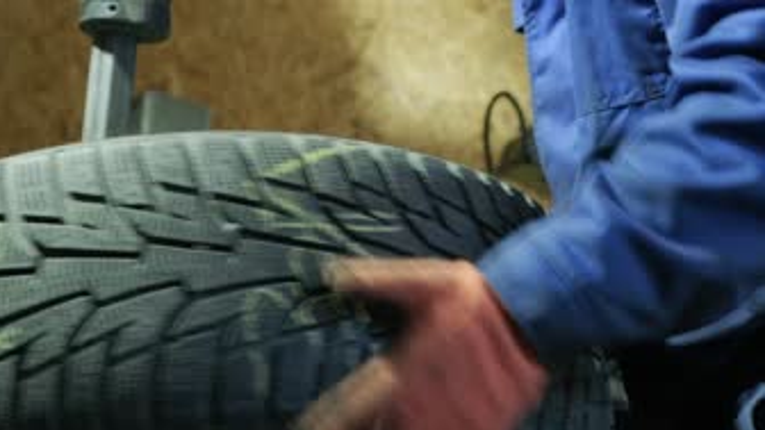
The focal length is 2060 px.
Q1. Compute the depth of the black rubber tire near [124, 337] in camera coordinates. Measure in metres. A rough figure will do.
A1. 1.4

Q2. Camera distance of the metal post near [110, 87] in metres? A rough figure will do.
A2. 2.1

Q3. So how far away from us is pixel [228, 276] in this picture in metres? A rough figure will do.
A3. 1.4

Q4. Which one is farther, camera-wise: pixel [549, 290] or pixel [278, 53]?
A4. pixel [278, 53]

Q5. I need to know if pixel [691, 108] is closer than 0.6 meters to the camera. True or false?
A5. false

